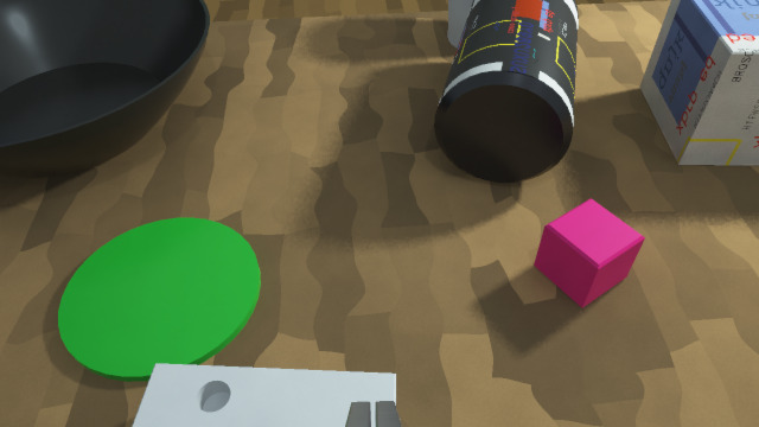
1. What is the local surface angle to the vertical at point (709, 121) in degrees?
0
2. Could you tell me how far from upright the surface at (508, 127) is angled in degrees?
0
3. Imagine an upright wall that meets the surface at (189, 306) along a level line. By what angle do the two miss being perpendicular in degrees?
0
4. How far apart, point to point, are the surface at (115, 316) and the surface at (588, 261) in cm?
20
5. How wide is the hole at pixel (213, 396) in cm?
1
